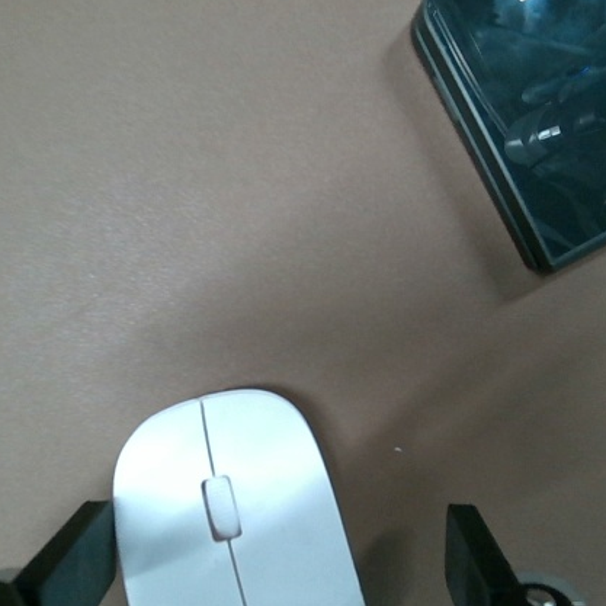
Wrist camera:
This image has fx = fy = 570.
Q1. Quick one: lateral offset from the jaws to the white mouse located at (236,555)?
A1. 1.0 cm to the left

